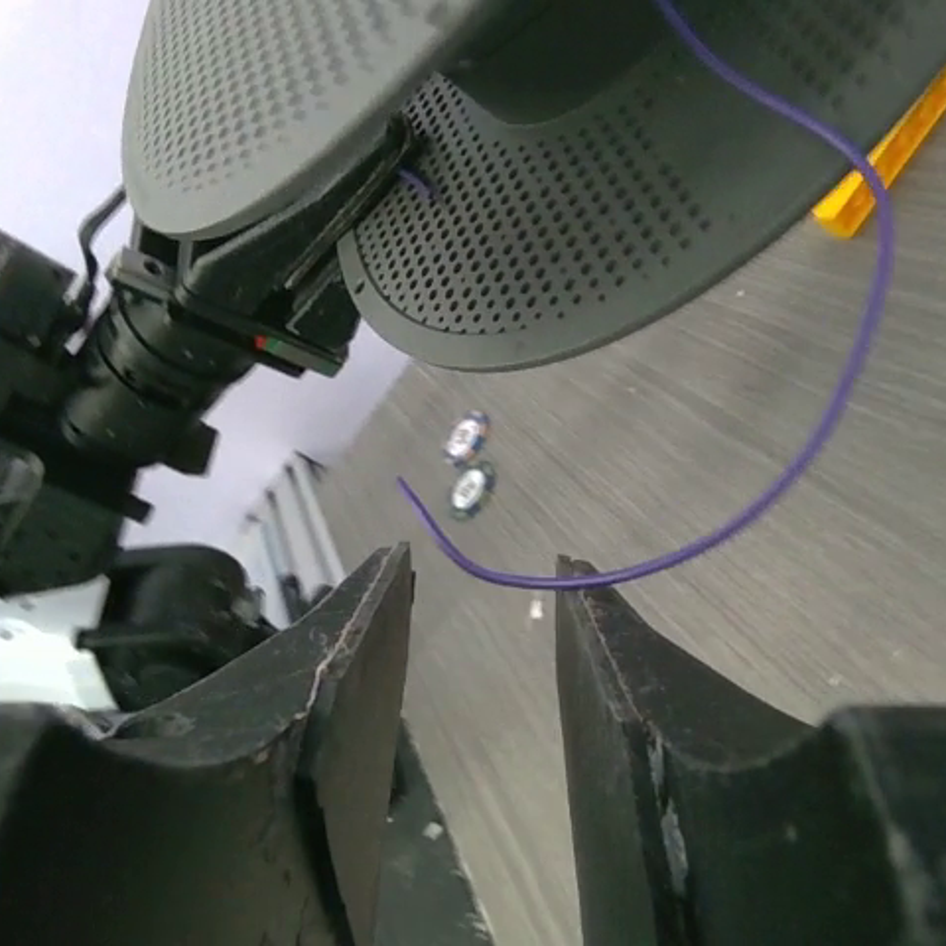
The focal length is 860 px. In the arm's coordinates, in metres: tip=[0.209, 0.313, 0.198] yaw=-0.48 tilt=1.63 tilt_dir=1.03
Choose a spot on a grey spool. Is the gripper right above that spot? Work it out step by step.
Grey spool: pixel (621, 178)
Going straight down, the gripper lands at: (935, 855)
Error right in the image: about 0.047 m, after correcting for the viewing angle (in raw pixels, the point is left of the landing spot)
Error up in the image: about 0.068 m
Image right, in the arm's axes = (cos(yaw), sin(yaw)) = (cos(-0.48), sin(-0.48)) = (0.887, -0.462)
Image up, in the arm's axes = (-sin(yaw), cos(yaw)) = (0.462, 0.887)
Move = error right * image right + error up * image up = 0.047 * (0.887, -0.462) + 0.068 * (0.462, 0.887) = (0.073, 0.039) m
Goal = tip + move = (0.209, 0.313) + (0.073, 0.039) = (0.282, 0.352) m
Length of the move = sqrt(0.073^2 + 0.039^2) = 0.083 m
Lined up (within 0.02 m)? 0.083 >= 0.02, so no
